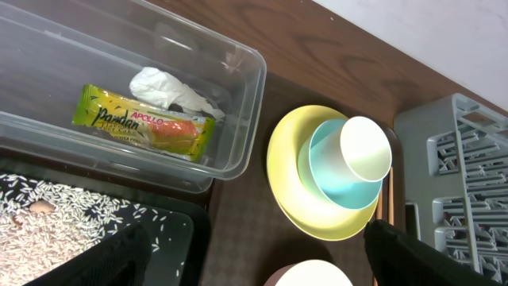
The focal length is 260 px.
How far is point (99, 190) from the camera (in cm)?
25.4
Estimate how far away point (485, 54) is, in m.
0.504
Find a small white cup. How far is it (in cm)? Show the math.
Location: (365, 148)
Endpoints: (312, 161), (389, 144)
Size in the image = √((389 − 312)² + (161 − 144)²) = 79 px
Real size ≈ 9.2 cm
Distance from the camera = focal length × real size / size in the image = 260 × 9.2 / 79 = 30.3 cm
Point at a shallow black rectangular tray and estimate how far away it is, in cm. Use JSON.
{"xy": [181, 233], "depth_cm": 27.5}
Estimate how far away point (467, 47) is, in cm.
49.7
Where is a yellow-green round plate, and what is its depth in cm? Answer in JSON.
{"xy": [286, 187], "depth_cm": 33.4}
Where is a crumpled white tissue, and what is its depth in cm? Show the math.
Location: (171, 89)
Endpoints: (133, 78), (221, 110)
Size in the image = √((221 − 133)² + (110 − 78)²) = 94 px
Real size ≈ 10.3 cm
Distance from the camera = focal length × real size / size in the image = 260 × 10.3 / 94 = 28.5 cm
